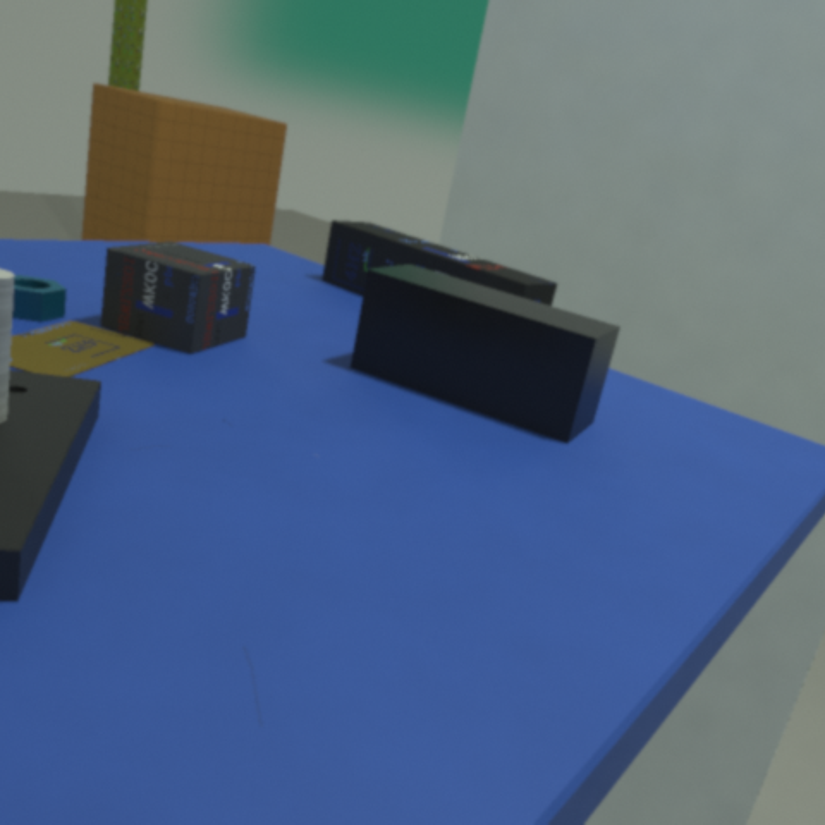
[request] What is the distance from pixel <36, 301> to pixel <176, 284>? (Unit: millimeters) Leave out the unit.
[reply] 78
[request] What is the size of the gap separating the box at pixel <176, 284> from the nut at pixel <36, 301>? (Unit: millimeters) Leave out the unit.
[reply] 22
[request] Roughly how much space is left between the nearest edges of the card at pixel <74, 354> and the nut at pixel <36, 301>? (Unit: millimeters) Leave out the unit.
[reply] 7
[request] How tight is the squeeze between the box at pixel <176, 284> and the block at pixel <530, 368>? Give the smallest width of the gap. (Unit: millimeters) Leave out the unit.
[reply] 71
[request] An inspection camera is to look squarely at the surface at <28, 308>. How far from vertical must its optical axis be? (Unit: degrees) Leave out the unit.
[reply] 90
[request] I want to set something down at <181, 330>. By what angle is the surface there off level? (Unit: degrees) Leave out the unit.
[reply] 90
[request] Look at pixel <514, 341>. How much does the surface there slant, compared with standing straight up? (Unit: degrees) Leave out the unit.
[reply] 0
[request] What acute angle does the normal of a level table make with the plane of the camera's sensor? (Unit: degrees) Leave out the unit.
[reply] 19
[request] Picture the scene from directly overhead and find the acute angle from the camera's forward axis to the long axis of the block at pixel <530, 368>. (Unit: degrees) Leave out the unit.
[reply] 66
